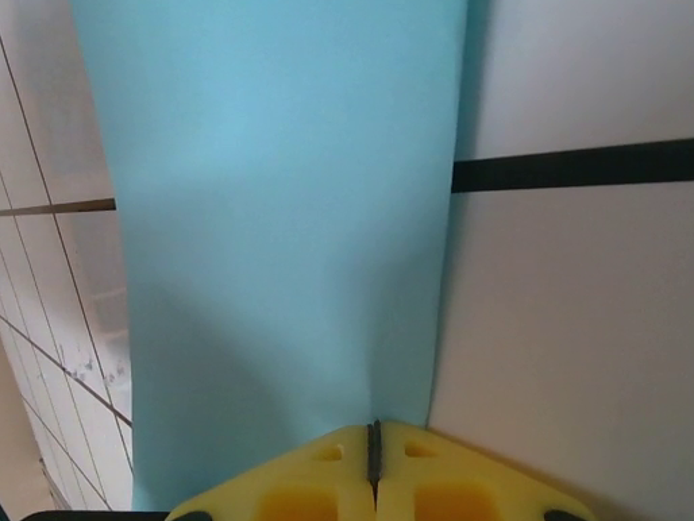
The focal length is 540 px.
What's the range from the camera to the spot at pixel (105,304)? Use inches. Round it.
I'd estimate 9 in.
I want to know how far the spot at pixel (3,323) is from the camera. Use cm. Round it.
Maybe 53 cm.
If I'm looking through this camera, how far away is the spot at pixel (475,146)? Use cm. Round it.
Estimated at 7 cm.
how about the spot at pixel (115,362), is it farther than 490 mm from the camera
Nope
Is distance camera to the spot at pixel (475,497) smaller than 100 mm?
Yep
